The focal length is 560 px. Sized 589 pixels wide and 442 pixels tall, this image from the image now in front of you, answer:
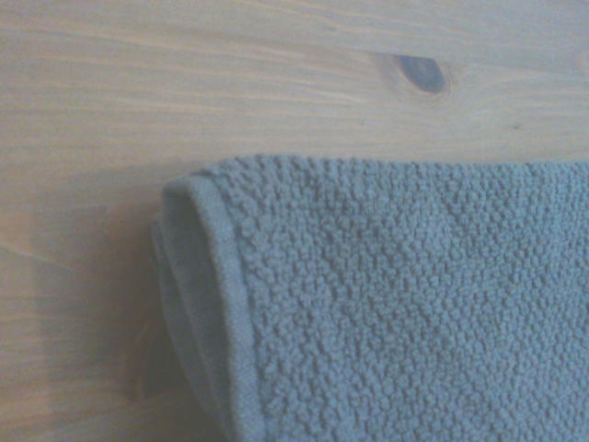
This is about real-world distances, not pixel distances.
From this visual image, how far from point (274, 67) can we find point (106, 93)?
5.5cm

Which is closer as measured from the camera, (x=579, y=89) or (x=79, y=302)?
(x=79, y=302)

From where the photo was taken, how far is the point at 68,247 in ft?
0.414

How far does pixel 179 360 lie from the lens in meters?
0.138

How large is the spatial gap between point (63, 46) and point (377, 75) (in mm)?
108

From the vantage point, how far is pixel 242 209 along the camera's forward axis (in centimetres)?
12.4

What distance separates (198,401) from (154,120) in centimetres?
7.2

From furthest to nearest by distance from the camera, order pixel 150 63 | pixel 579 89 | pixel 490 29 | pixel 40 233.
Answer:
pixel 579 89 > pixel 490 29 > pixel 150 63 > pixel 40 233

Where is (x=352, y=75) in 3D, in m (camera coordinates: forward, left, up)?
(0.191, -0.021, 0.052)

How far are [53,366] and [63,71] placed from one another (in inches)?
2.66

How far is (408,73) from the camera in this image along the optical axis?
21.0cm

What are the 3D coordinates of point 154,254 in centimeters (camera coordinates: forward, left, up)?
(13.8, 3.4, -0.7)

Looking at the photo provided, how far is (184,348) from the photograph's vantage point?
13.0cm

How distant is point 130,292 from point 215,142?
4.8 cm

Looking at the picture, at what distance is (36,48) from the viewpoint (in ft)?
0.423

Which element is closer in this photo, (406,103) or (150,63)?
(150,63)

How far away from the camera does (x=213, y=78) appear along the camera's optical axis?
15.7 cm

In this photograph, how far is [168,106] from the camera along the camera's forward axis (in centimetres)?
14.7

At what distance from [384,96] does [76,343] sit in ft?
0.433

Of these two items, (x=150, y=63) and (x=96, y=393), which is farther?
(x=150, y=63)

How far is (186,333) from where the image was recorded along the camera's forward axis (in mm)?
129

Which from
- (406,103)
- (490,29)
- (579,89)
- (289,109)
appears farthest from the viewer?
(579,89)

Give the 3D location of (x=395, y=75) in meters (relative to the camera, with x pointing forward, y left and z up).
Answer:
(0.205, -0.038, 0.056)
